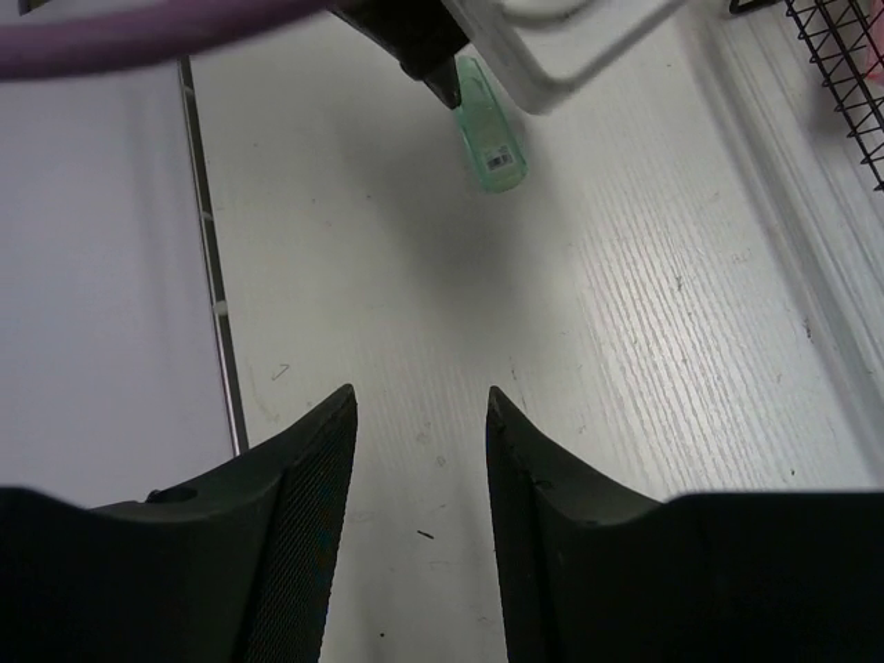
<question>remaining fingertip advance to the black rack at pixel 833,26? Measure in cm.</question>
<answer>21.8 centimetres</answer>
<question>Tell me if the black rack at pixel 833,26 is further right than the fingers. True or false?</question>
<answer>true</answer>
